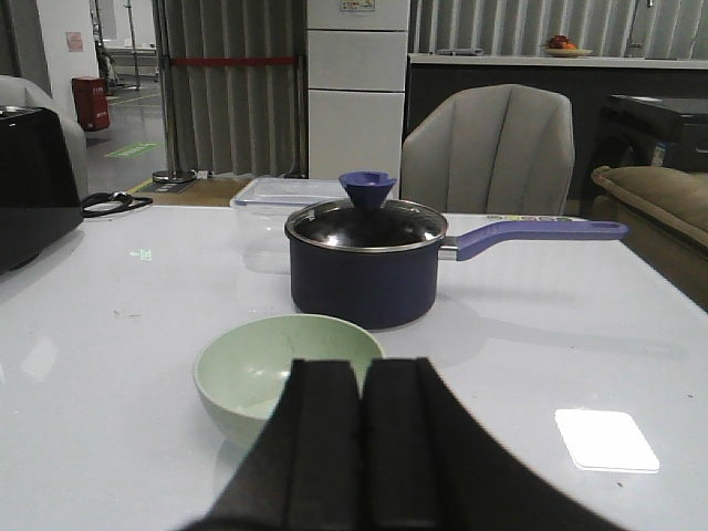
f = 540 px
Input: what is distance of pixel x=349, y=426 to the camera
Measure in centimetres. Tell me briefly.
Output: Its depth is about 9.2cm.
Input: Of pixel x=404, y=283 and pixel x=620, y=205, which one is farther from the camera? Tell me briefly.
Output: Pixel x=620, y=205, I'd say.
Input: How far is pixel x=322, y=339 from where the picture was taken in centimetres? Tell me briefly.
Output: Approximately 45.5cm.
Input: How far away from the viewer does pixel x=590, y=314 sit in centimetres? Tell me briefly.
Output: Pixel x=590, y=314 sits about 59.6cm away.
Input: How far does the camera sit from pixel x=79, y=259 in centimetres? Tell me briefly.
Output: Somewhere near 70.1cm.
Input: At what distance from the camera does pixel x=362, y=430 appear in centimetres? Tell me briefly.
Output: Maybe 9.4cm.
Input: Report the point-to-point distance between pixel x=79, y=259 and pixel x=349, y=426. Measure in centimetres. Tell me briefly.
Output: Close to 70.1cm.
